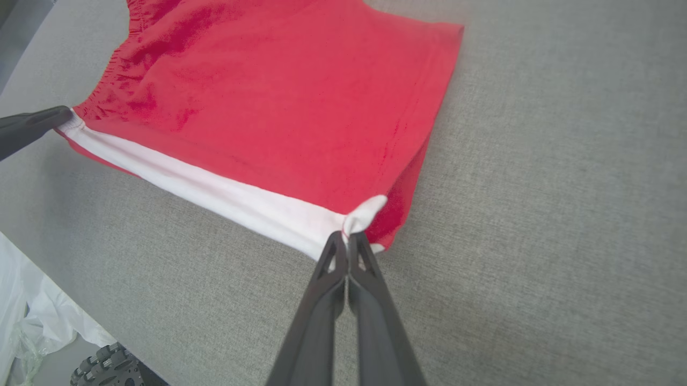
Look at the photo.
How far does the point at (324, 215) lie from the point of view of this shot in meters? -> 0.144 m
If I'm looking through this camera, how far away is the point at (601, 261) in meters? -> 0.115 m
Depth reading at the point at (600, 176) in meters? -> 0.124 m
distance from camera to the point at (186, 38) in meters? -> 0.222 m
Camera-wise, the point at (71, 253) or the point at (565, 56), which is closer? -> the point at (565, 56)
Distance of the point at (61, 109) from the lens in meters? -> 0.219 m
